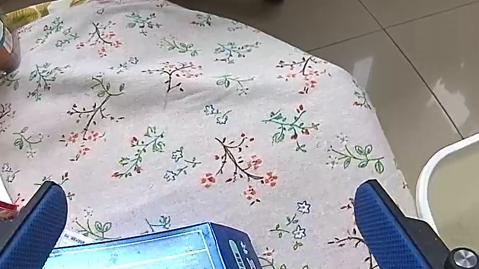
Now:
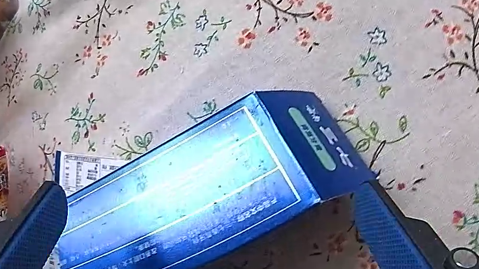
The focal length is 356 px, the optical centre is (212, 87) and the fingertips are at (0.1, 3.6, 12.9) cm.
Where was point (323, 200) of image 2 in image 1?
out of view
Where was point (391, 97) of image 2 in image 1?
[301, 251]
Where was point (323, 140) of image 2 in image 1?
[247, 266]
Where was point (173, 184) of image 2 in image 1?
[135, 266]
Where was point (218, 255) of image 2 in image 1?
out of view
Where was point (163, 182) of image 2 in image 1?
[128, 263]
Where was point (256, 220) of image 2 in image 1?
out of view
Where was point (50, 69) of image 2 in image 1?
[35, 136]
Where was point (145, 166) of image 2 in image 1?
[117, 247]
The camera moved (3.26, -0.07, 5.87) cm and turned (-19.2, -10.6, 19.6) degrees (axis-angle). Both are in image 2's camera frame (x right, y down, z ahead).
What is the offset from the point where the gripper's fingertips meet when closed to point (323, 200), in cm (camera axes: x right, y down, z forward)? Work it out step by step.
Match in image 1: out of view, so can't triangulate
Depth ~ 11.1 cm
Right of the camera ~ 3.7 cm
Down from the camera ~ 3.8 cm
Offset = (right, down, depth) - fingertips = (3.7, 3.8, 11.1) - (0.1, 3.6, 12.9) = (3.6, 0.2, -1.8) cm
Between the fingers? maybe
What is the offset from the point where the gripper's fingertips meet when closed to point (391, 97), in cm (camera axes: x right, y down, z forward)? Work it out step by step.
Match in image 1: (301, 251)
Lens distortion: too large to triangulate
Depth ~ 15.1 cm
Right of the camera ~ 8.4 cm
Down from the camera ~ 0.4 cm
Offset = (right, down, depth) - fingertips = (8.4, 0.4, 15.1) - (0.1, 3.6, 12.9) = (8.3, -3.2, 2.2) cm
Between the fingers? no
